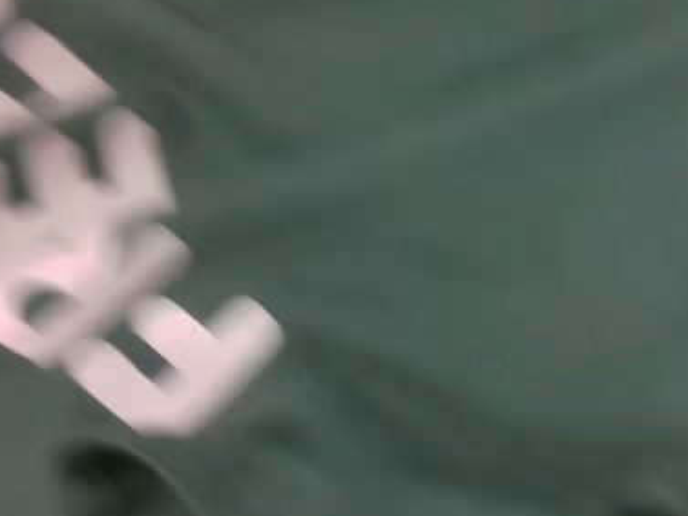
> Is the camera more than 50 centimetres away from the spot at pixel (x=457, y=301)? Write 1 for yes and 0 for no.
0
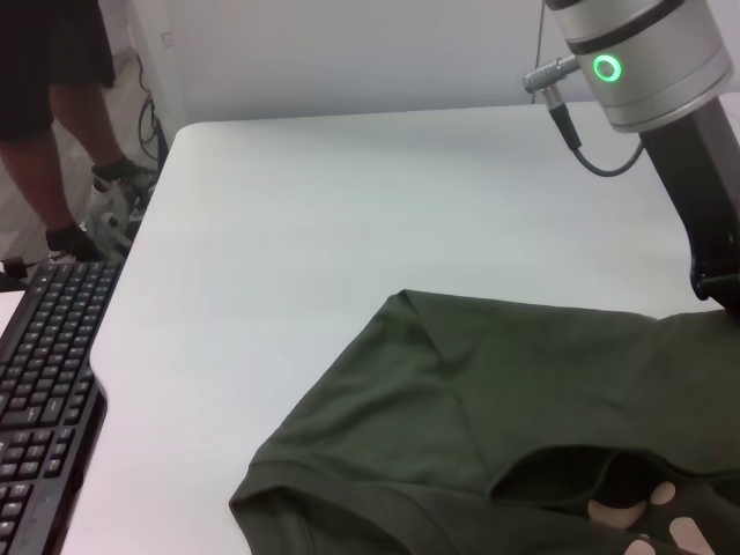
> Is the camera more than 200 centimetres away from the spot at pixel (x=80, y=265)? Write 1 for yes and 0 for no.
0
